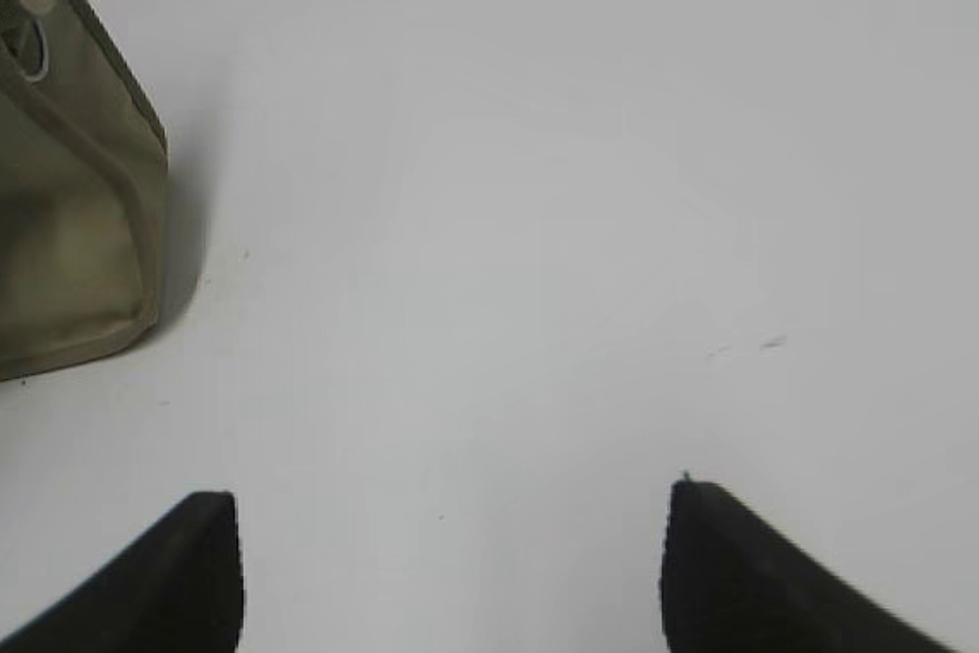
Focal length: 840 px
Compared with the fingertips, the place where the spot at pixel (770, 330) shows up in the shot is higher.
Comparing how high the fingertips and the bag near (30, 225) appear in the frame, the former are lower.
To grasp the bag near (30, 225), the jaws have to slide left.
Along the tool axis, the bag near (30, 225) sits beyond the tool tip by 12.6 inches.
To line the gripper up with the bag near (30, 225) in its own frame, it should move 8.0 inches left and 1.2 inches down.
